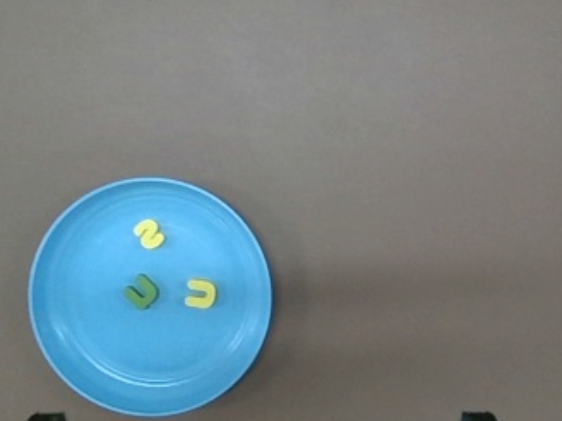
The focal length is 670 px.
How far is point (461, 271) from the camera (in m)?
0.572
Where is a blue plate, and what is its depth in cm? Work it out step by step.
Location: (160, 356)
Opposite edges: (29, 296), (271, 296)
Apparent span = 271 - 29 = 242 px
Physical span: about 19.8 cm
Depth = focal length * physical span / apparent span = 670 * 19.8 / 242 = 54.8 cm
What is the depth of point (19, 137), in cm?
55.7
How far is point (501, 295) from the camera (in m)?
0.574
